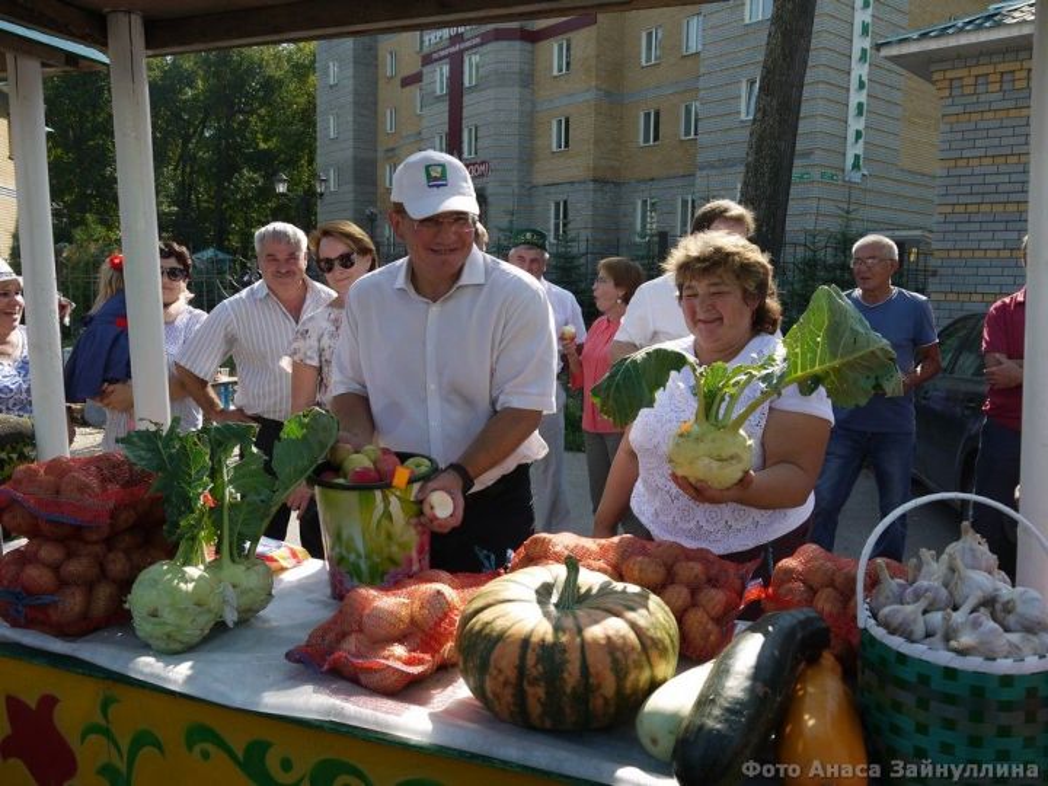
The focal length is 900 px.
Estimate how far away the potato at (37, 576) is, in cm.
211.5
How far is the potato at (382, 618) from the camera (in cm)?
188.4
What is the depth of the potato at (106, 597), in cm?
215.8
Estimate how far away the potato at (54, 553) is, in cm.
214.1
